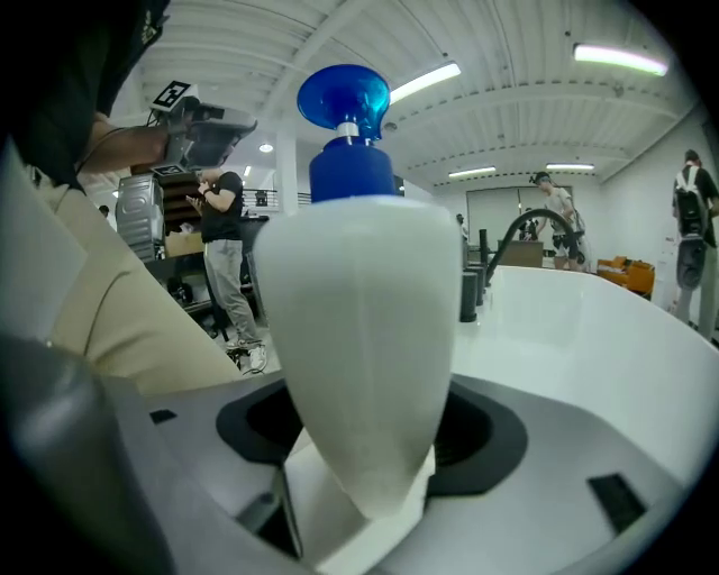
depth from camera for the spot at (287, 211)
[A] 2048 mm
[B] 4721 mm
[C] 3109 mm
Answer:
[A] 2048 mm
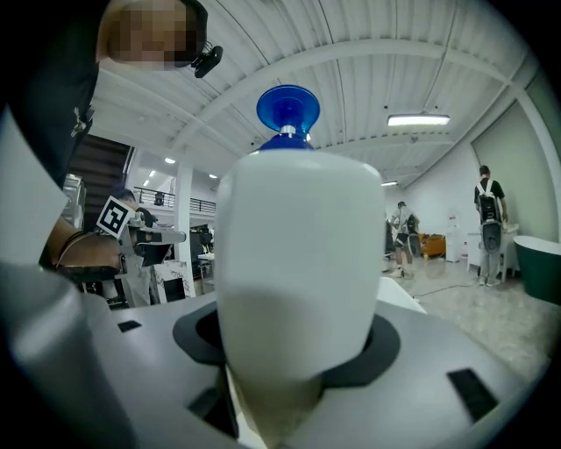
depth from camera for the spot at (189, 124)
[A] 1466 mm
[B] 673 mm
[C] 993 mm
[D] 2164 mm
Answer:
[A] 1466 mm
